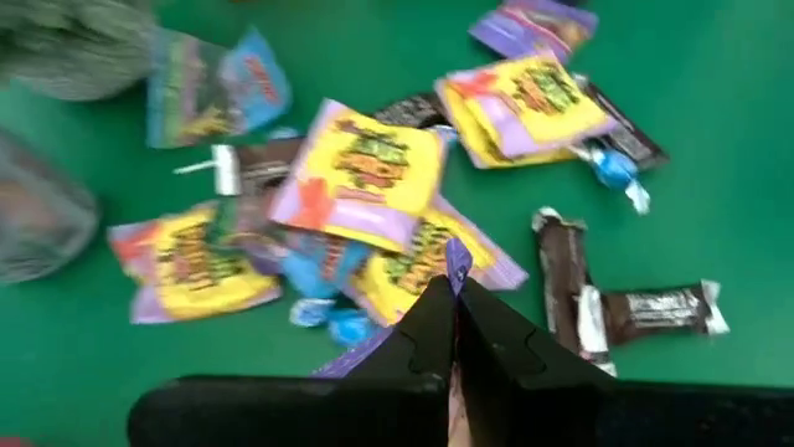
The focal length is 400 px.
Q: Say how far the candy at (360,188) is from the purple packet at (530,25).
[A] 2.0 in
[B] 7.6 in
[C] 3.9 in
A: [B]
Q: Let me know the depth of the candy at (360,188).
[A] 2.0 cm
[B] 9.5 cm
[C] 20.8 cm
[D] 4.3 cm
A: [C]
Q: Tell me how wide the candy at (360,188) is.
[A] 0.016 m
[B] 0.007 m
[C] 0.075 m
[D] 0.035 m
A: [C]
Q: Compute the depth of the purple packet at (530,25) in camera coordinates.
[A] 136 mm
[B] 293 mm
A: [B]
